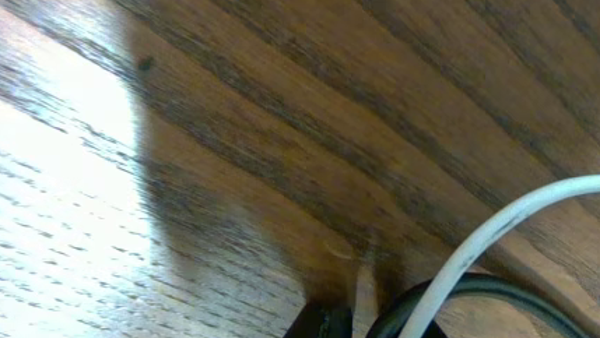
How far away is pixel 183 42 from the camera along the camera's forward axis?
0.229ft

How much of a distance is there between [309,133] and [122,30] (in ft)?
0.10

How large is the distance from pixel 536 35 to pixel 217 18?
5.1 centimetres

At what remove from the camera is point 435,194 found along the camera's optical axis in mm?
85

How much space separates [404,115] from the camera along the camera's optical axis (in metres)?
0.08

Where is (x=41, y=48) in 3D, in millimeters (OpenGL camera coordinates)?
(-37, 17, -69)

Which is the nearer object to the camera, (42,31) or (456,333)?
(42,31)

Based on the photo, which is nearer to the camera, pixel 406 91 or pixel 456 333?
pixel 406 91

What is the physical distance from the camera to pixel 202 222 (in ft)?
0.28

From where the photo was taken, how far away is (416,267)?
92 millimetres

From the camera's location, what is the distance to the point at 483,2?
0.07m

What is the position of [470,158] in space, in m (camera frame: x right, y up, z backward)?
(0.032, 0.002, -0.081)

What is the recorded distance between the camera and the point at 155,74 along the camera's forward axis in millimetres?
72

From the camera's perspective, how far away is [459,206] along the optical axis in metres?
0.09

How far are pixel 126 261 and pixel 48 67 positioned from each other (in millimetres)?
36

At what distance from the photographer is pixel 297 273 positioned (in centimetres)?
9.1

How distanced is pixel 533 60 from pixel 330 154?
39mm

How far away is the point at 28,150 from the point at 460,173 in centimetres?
7.3

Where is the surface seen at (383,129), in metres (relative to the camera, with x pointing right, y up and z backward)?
(0.015, 0.007, -0.078)

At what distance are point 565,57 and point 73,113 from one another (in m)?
0.08
